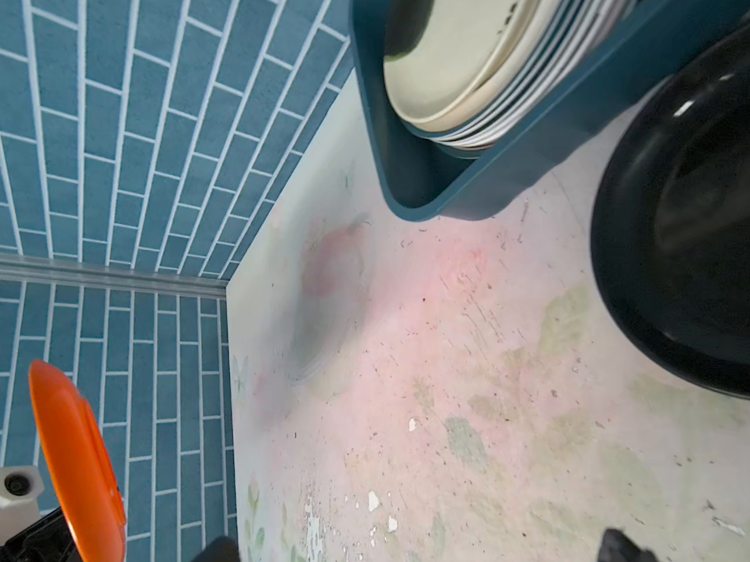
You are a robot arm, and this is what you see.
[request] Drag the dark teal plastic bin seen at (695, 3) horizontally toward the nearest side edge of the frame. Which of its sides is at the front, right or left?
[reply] Right
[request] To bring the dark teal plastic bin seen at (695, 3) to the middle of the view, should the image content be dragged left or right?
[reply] Left
